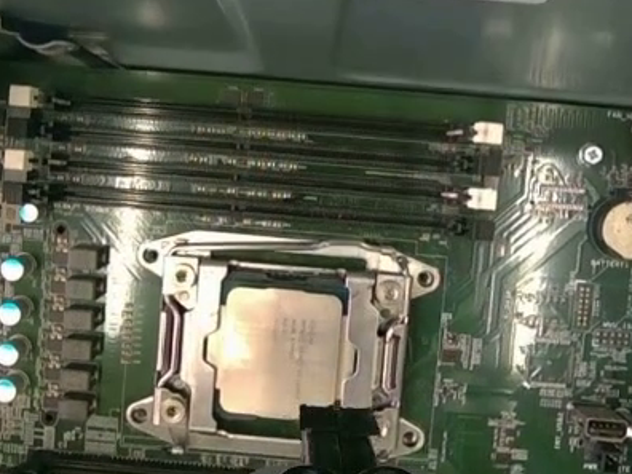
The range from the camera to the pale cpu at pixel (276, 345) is 8.5 inches.
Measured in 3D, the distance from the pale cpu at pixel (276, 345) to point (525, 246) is 3.6 inches.
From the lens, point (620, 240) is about 8.5 inches away.
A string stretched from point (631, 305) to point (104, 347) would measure 7.3 inches.
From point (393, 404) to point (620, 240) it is 3.7 inches.
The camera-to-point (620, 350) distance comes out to 8.9 inches.
